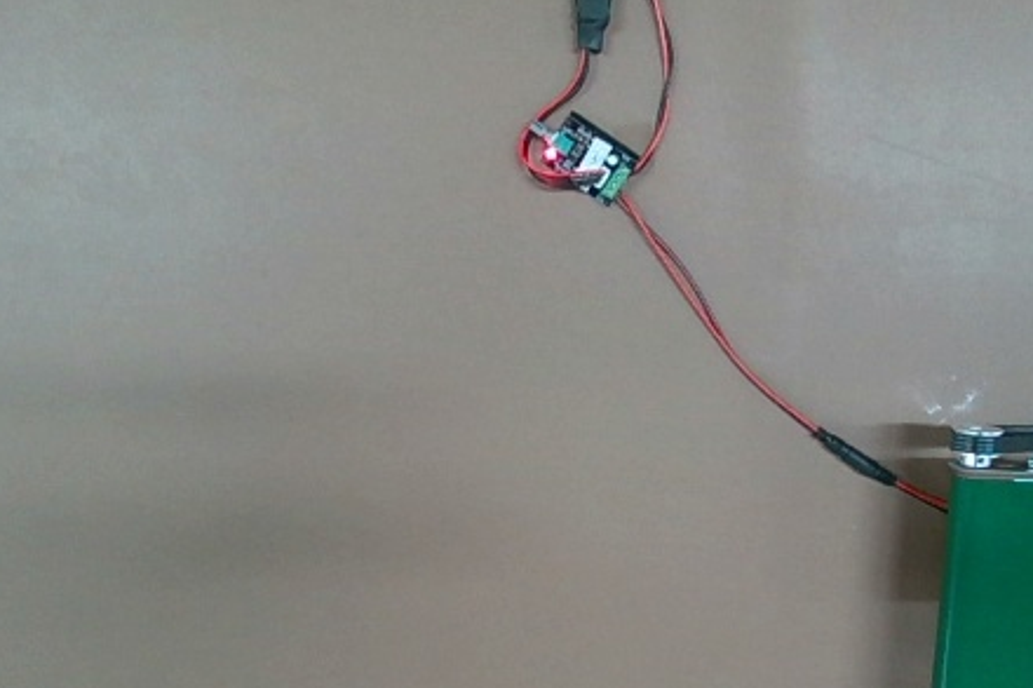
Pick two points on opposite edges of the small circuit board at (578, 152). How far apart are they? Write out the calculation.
Actual span ≈ 5.1 cm
Edge pixels: (553, 136), (626, 182)
Apparent span = √((626 - 553)² + (182 - 136)²) = 86 px
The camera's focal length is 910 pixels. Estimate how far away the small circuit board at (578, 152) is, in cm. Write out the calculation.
Depth = focal length × actual span / apparent span = 910 × 5.1 / 86 = 54.0 cm
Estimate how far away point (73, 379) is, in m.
0.566
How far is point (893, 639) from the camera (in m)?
0.600
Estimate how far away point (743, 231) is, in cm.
55.4
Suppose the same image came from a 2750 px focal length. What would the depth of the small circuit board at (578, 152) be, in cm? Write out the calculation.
Depth = focal length × actual span / apparent span = 2750 × 5.1 / 86 = 163.1 cm
